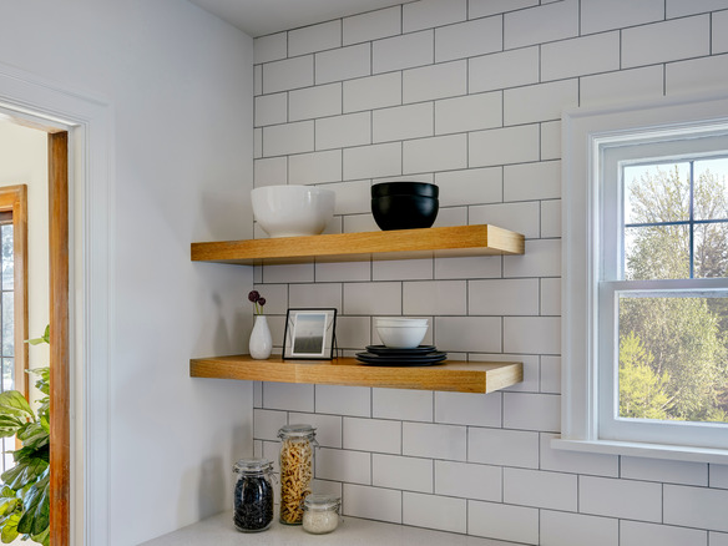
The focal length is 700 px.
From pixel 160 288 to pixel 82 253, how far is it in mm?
283

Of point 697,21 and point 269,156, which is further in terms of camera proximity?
point 269,156

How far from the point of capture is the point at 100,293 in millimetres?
1899

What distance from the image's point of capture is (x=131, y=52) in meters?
2.02

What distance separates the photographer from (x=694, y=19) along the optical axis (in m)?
1.76

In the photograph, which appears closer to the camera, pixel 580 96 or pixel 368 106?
pixel 580 96

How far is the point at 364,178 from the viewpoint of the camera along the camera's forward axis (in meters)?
2.24

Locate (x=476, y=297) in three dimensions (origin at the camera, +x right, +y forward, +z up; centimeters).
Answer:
(33, 204, -7)

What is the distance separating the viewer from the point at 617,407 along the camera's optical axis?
188 cm

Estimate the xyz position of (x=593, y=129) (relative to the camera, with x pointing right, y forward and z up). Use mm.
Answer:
(619, 1857, 388)

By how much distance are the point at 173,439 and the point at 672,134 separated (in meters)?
1.66

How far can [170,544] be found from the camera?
78.8 inches

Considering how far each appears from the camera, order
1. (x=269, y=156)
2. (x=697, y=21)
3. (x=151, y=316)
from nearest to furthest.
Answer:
(x=697, y=21) → (x=151, y=316) → (x=269, y=156)

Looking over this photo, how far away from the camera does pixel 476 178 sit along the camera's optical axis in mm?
2051

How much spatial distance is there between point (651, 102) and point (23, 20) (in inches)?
61.8

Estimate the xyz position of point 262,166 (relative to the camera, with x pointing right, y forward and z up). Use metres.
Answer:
(-0.35, 2.47, 0.37)

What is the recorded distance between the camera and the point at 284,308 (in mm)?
2401

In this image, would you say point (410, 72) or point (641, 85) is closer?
point (641, 85)

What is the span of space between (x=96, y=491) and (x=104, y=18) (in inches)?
50.0

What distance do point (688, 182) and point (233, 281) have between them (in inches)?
57.0

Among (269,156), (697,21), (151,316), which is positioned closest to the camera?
(697,21)

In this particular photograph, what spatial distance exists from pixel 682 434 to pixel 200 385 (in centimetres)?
142

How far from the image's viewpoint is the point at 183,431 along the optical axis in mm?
2170
